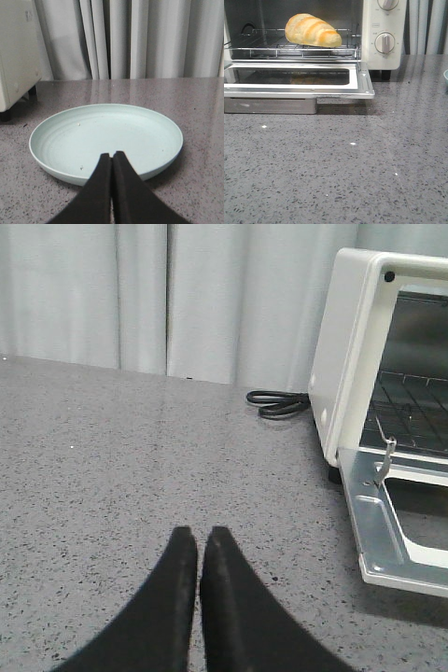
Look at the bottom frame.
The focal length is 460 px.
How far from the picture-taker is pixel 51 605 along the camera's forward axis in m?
0.27

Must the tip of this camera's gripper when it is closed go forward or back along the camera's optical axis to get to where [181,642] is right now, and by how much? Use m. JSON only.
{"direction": "back", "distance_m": 0.050}

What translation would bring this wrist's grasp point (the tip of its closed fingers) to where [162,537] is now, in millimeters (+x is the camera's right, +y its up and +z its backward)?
(-39, -37, -216)

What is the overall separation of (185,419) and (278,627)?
0.48 meters

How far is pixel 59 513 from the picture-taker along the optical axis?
346mm

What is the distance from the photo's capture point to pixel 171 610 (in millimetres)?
76

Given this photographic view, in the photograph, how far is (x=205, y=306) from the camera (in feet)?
2.10

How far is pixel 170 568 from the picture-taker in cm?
9.0

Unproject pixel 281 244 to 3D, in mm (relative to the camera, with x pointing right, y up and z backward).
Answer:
(76, 271, -609)

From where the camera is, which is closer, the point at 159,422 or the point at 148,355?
the point at 159,422

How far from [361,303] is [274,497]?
0.17 meters

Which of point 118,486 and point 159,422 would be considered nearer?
point 118,486

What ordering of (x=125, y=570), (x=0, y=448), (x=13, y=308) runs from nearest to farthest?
1. (x=125, y=570)
2. (x=0, y=448)
3. (x=13, y=308)

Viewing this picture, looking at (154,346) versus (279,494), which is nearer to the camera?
(279,494)

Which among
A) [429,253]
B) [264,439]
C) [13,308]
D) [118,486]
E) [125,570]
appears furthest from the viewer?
[13,308]

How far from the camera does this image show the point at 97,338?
26.42 inches

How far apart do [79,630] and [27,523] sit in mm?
108

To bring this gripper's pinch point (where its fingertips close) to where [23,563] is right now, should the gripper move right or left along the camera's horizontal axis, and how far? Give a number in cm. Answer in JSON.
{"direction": "left", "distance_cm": 12.3}

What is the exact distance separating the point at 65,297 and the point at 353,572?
543mm

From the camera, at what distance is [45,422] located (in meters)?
0.49

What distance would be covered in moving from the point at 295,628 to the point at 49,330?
2.257 ft

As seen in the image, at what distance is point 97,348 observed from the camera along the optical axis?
2.223ft

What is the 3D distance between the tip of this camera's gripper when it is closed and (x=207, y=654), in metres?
0.02

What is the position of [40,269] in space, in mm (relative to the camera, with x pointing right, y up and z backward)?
(-259, 253, -635)

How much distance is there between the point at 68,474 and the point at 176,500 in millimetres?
99

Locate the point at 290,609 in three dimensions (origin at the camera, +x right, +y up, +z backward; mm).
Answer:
(40, -98, -288)

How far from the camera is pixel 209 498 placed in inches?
15.39
